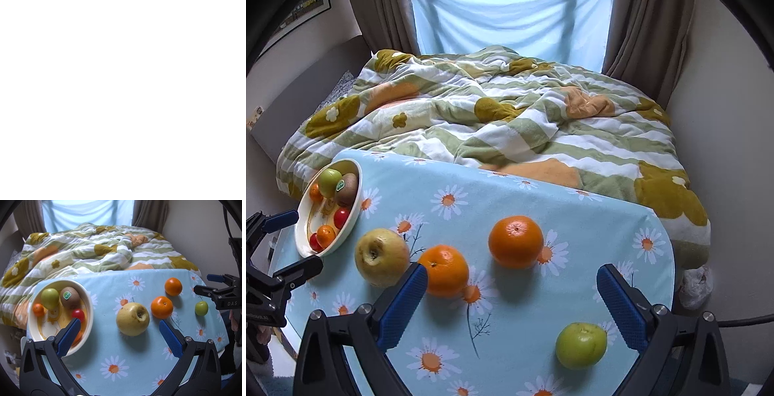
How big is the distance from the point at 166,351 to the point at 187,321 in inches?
4.54

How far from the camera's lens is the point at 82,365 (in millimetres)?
149

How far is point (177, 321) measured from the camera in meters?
0.223

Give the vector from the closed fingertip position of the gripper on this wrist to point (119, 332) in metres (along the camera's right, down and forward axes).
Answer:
(-0.002, 0.059, 0.072)

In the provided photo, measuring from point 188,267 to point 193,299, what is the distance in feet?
1.127

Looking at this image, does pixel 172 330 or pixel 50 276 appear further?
pixel 50 276

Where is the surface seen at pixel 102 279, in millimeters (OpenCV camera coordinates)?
(-54, -37, 276)

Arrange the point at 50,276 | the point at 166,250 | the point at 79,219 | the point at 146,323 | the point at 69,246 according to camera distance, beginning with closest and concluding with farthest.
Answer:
the point at 146,323
the point at 50,276
the point at 69,246
the point at 166,250
the point at 79,219

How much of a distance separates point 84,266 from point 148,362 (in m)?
0.556

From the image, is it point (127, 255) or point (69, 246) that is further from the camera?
point (69, 246)

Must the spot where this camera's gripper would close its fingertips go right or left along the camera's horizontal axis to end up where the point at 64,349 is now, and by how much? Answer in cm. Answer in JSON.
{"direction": "left", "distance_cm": 5.2}

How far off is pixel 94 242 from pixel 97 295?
0.682m

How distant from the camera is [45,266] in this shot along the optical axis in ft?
1.587

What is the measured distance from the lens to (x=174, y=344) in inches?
2.68

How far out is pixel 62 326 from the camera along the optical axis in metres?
0.186

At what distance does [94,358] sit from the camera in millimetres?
163

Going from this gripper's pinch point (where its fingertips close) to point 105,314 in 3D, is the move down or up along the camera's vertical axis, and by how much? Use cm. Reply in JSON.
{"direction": "down", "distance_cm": 2.1}

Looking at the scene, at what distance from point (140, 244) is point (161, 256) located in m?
0.223

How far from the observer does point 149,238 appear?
0.791m

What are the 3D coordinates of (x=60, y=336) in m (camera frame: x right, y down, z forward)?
(-0.057, 0.042, 0.067)

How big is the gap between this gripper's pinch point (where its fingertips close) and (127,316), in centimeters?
3.8

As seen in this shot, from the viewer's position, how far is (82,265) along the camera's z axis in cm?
52.7

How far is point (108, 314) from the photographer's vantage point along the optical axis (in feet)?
0.731

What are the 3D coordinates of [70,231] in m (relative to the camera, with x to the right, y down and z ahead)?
(-0.589, -0.724, 0.806)

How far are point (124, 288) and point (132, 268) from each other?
0.317m

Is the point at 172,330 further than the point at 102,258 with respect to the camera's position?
No

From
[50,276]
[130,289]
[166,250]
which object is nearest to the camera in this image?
[130,289]
